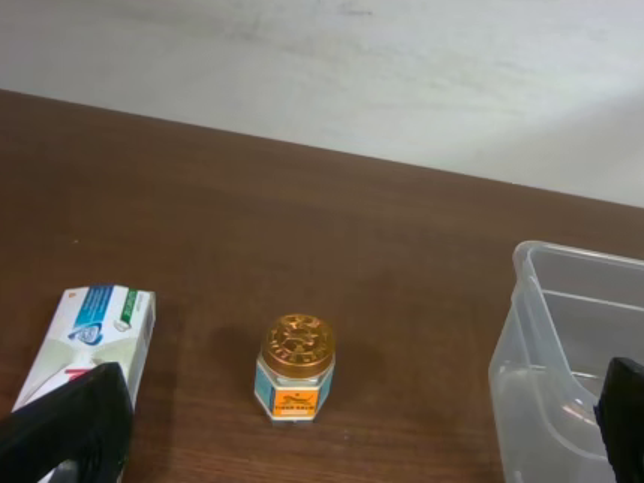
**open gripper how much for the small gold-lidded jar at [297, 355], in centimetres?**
4.1

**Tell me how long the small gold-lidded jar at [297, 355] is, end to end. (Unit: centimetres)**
5.9

